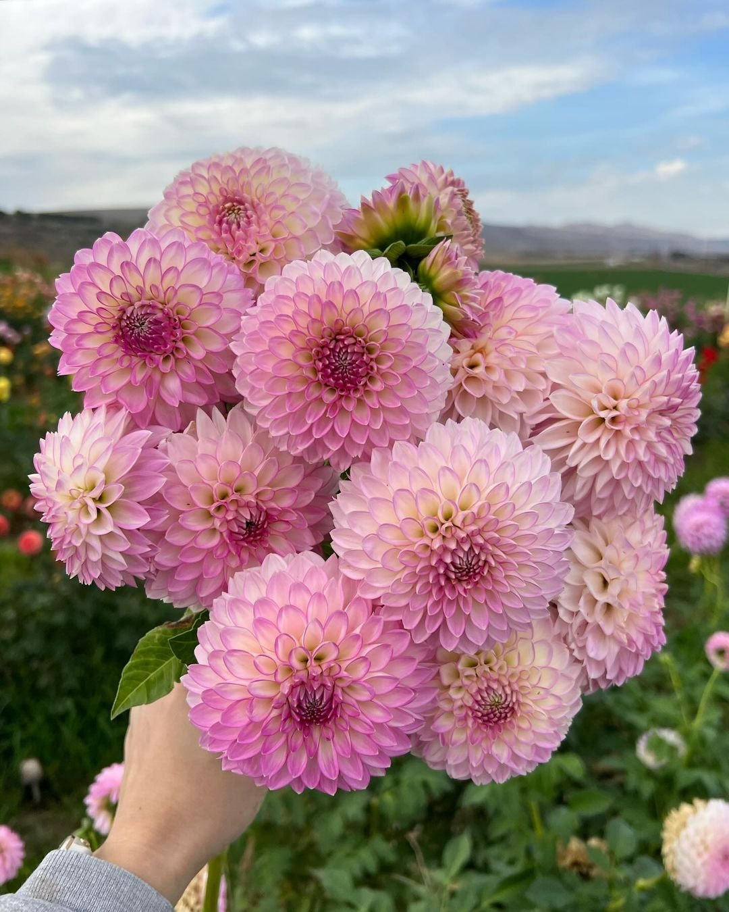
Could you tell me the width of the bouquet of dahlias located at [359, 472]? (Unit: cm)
About 31.6 cm across.
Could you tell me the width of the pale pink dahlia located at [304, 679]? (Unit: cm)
About 10.2 cm across.
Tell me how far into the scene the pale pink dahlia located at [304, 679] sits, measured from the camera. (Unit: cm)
Close to 52.6 cm.
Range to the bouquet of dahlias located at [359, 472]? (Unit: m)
It's about 0.550 m away.
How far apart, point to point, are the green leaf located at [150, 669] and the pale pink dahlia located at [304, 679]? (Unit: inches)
Close to 4.7 in.
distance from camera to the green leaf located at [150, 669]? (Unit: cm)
Roughly 61.5 cm from the viewpoint.
